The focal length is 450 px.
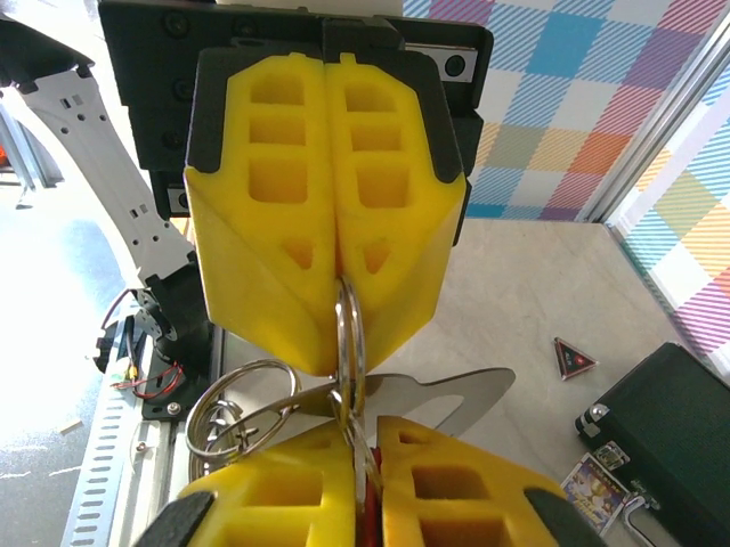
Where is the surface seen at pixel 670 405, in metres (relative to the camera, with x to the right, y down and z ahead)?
(0.381, 0.160, 0.545)

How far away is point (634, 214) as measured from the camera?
0.857m

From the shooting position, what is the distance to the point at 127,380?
0.515 m

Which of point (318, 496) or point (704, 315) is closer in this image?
point (318, 496)

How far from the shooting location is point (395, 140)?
0.088 m

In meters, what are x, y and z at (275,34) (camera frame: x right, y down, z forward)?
(-0.020, -0.058, 0.108)

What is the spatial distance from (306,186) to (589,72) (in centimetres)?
78.1

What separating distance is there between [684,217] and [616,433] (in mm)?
448

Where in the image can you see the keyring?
[350,348]

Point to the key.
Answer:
(468,393)

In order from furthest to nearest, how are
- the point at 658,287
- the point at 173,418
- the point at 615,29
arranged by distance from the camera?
the point at 658,287
the point at 615,29
the point at 173,418

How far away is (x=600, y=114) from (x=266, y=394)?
2.325 feet

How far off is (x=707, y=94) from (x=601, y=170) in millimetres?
194

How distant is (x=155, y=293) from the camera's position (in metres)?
0.428

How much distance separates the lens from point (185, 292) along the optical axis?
1.474 feet

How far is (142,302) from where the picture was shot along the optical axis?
0.456 meters

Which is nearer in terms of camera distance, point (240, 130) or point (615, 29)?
point (240, 130)

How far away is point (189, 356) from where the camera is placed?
520 mm

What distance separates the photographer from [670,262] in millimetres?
780
